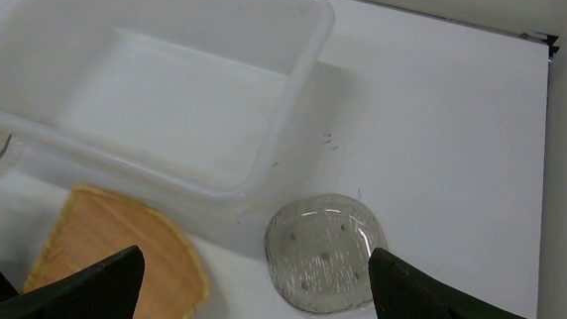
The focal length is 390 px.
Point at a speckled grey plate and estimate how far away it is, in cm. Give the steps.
Pixel: (322, 238)
Edge pixels: (314, 196), (339, 311)
Apparent span = √((339 − 314)² + (311 − 196)²) = 118 px
Actual span ≈ 14.6 cm
Distance from the camera = focal length × actual span / apparent span = 390 × 14.6 / 118 = 48.3 cm
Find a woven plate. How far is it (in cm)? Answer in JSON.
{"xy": [101, 222], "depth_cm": 47.3}
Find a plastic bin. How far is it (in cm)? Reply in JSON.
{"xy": [164, 74], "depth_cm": 58.9}
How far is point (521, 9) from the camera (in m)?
0.620
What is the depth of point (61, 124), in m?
0.551
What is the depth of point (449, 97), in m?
0.580
